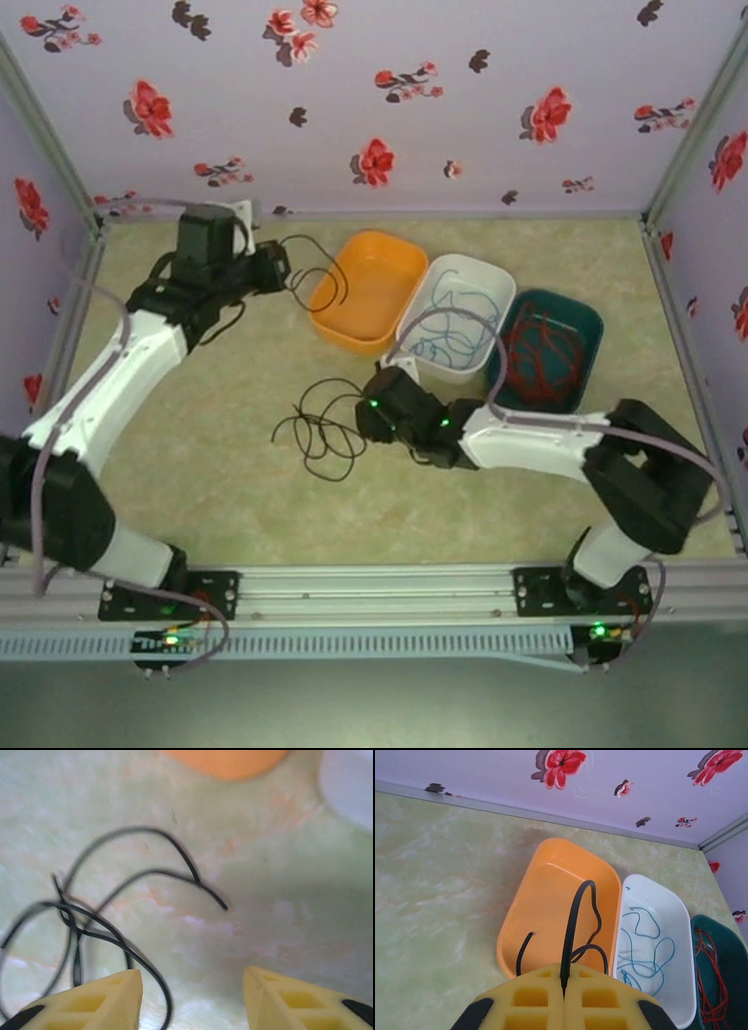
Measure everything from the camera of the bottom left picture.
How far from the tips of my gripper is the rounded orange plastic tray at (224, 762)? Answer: 13.3 cm
